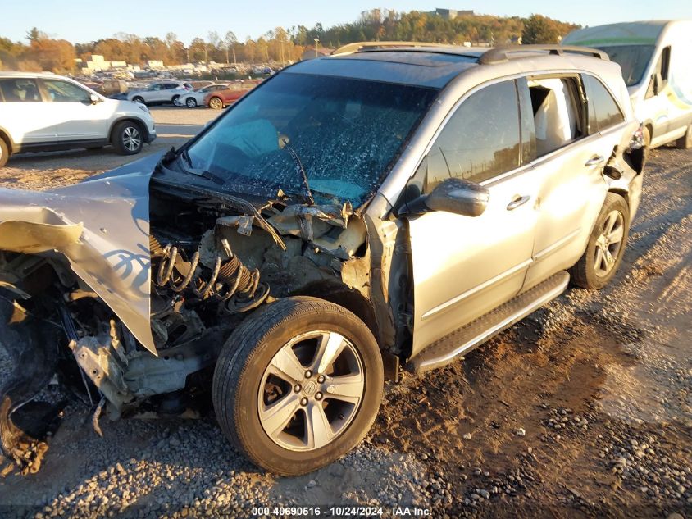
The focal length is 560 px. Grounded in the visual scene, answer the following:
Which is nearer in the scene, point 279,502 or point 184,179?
point 279,502

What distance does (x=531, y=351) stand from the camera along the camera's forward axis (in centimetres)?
394

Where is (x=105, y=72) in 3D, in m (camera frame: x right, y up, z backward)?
(-29.91, 23.23, -68.98)

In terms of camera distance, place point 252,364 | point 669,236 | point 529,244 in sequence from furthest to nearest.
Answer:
point 669,236 > point 529,244 > point 252,364

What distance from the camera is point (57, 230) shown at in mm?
2222

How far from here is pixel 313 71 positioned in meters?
3.80

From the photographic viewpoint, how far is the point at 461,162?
3168 millimetres

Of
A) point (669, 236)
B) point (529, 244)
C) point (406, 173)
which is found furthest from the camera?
point (669, 236)

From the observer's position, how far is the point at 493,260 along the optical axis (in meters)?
3.33

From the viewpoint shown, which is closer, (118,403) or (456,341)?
(118,403)

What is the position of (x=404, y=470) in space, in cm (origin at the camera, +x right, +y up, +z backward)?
(29, -105, -277)

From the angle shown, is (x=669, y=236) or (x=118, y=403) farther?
(x=669, y=236)

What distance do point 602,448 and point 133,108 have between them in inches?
474

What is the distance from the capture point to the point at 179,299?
103 inches

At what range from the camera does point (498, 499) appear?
2608mm

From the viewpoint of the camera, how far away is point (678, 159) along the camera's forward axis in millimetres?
10622

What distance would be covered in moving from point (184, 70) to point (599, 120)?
7818cm

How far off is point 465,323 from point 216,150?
195cm

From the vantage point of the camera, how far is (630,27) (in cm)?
1006

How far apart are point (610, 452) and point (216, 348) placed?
2.13 m

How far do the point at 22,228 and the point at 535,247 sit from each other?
293 cm

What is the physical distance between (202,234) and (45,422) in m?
1.32

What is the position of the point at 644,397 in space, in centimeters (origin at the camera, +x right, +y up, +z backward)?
(185, -85, -343)
